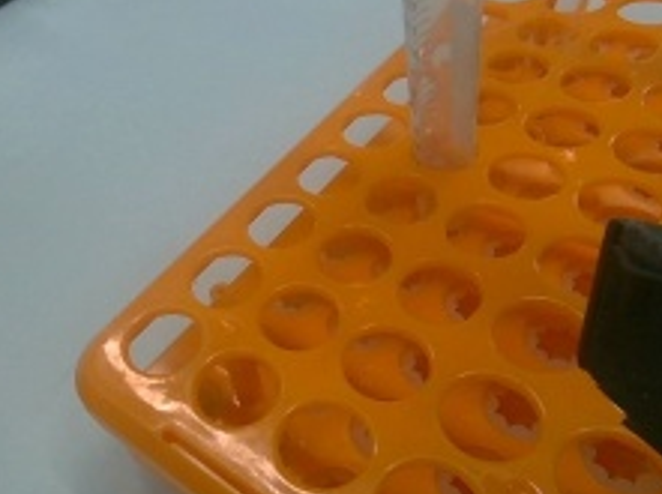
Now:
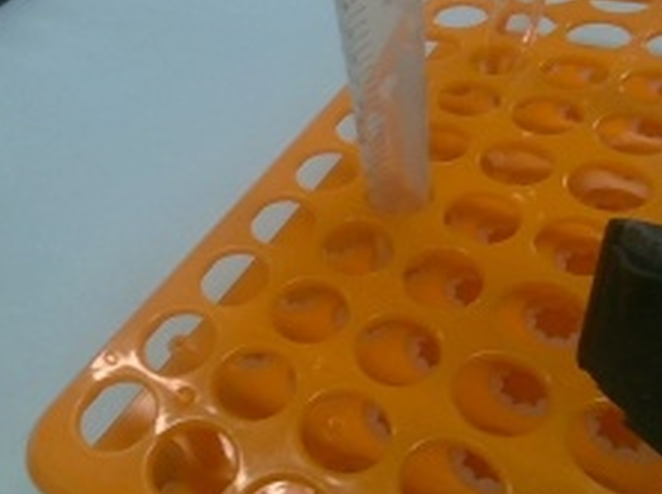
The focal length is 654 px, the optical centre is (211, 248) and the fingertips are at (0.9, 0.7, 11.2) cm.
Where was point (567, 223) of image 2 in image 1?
[609, 184]
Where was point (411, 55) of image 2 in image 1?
[469, 11]
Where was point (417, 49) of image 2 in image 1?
[474, 7]
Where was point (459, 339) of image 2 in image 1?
[500, 285]
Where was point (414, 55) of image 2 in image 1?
[471, 12]
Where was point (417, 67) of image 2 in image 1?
[473, 25]
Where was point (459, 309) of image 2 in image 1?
[501, 258]
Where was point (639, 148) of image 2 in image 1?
out of view
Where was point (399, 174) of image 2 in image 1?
[447, 132]
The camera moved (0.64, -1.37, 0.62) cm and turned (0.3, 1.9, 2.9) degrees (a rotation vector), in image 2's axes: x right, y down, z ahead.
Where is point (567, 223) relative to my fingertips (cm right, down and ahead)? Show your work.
Match in image 1: (609, 184)
Lens distortion: small
Without the rotation = (609, 184) rotated by (-0.3, -1.9, -2.9) degrees = (576, 170)
Parallax in y = 170 - 223 = -53 px
Pixels from centre = 170 - 248 = -78 px
Depth = (focal length × move down - pixels from centre × move ahead) / parallax = (654 × (-1.37) - (-78) × 0.62) / (-53) = (-895.98 - (-48.36)) / (-53) = -847.62 / (-53) = 16.0 cm
Right of the camera = (x - centre x) × depth / focal length = (567 - 211) × 16.0 / 654 = 8.7 cm
Down from the camera = (y - centre y) × depth / focal length = (223 - 248) × 16.0 / 654 = -0.6 cm
Offset = (right, down, depth) - fingertips = (8.7, -0.6, 16.0) - (0.9, 0.7, 11.2) = (7.8, -1.3, 4.8) cm
Would closing now pinch that exact spot? no
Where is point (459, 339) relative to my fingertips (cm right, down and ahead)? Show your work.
Match in image 1: (500, 285)
Lens distortion: small
Without the rotation = (500, 285) rotated by (-0.3, -1.9, -2.9) degrees = (476, 274)
Parallax in y = 274 - 339 = -65 px
Pixels from centre = 274 - 248 = 26 px
Depth = (focal length × move down - pixels from centre × move ahead) / parallax = (654 × (-1.37) - 26 × 0.62) / (-65) = (-895.98 - 16.12) / (-65) = -912.1 / (-65) = 14.0 cm
Right of the camera = (x - centre x) × depth / focal length = (459 - 211) × 14.0 / 654 = 5.3 cm
Down from the camera = (y - centre y) × depth / focal length = (339 - 248) × 14.0 / 654 = 1.9 cm
Offset = (right, down, depth) - fingertips = (5.3, 1.9, 14.0) - (0.9, 0.7, 11.2) = (4.4, 1.2, 2.8) cm
Would closing now pinch that exact spot? no
